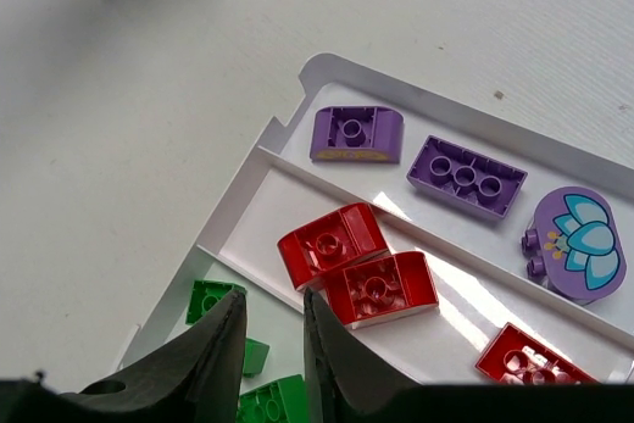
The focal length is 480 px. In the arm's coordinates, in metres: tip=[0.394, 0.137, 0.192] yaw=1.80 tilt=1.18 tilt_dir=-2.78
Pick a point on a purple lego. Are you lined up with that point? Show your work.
Purple lego: at (365, 134)
Where the gripper would land if lowered straight down: (362, 345)
Offset right in the image ~ 0.008 m
Offset up in the image ~ 0.141 m
Image right, in the arm's axes = (cos(yaw), sin(yaw)) = (cos(1.80), sin(1.80)) = (-0.227, 0.974)
Image up, in the arm's axes = (-sin(yaw), cos(yaw)) = (-0.974, -0.227)
Move = offset right * image right + offset up * image up = 0.008 * (-0.227, 0.974) + 0.141 * (-0.974, -0.227) = (-0.139, -0.024) m
Target = tip + move = (0.394, 0.137) + (-0.139, -0.024) = (0.255, 0.113) m
Distance to move = sqrt((-0.139)**2 + (-0.024)**2) = 0.141 m
Lined up (within 0.02 m)? 0.141 >= 0.02, so no
